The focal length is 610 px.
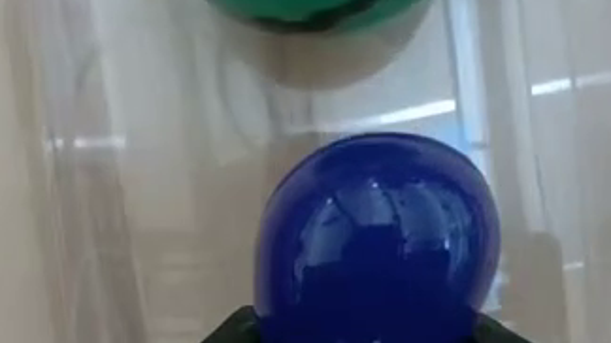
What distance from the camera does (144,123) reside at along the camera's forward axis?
0.469ft

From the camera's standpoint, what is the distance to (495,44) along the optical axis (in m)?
0.142

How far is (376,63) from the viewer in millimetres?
142

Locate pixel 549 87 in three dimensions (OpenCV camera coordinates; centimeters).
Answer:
(5.5, -1.9, 14.1)

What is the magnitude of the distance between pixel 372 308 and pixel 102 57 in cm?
9.5

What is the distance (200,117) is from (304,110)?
0.079 ft

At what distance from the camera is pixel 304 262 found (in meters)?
0.084

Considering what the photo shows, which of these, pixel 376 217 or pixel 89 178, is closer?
pixel 376 217

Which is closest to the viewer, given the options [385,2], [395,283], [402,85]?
[395,283]

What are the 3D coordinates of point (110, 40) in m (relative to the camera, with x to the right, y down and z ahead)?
(-0.045, -0.030, 0.144)

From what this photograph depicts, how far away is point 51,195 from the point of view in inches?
5.63

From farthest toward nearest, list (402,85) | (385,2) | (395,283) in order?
(402,85), (385,2), (395,283)

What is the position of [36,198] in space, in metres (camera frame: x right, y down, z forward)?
(-0.064, 0.007, 0.143)

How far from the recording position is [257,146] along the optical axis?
14.2 centimetres

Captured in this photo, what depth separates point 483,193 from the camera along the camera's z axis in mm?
92

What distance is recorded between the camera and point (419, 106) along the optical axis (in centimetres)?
14.2

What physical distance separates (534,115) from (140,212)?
3.68 inches

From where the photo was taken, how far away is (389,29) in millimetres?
142

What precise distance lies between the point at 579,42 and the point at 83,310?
0.130m

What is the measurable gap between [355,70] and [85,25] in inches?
2.50

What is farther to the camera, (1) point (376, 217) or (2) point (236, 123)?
(2) point (236, 123)

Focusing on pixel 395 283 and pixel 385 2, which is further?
pixel 385 2
